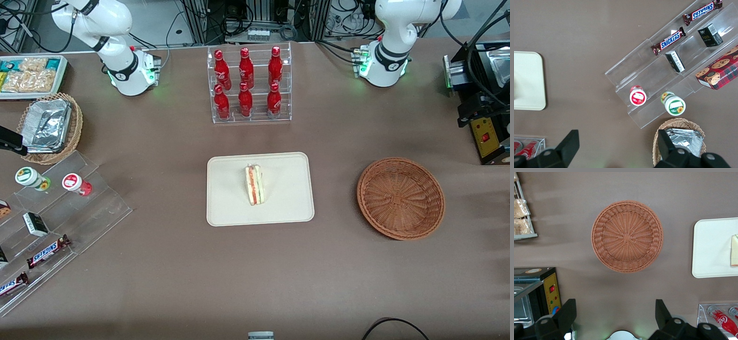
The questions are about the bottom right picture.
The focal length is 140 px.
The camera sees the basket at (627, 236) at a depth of 590 mm.
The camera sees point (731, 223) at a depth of 584 mm.
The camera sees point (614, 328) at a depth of 718 mm.
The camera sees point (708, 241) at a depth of 603 mm.
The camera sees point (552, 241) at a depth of 615 mm.
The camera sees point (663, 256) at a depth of 623 mm.
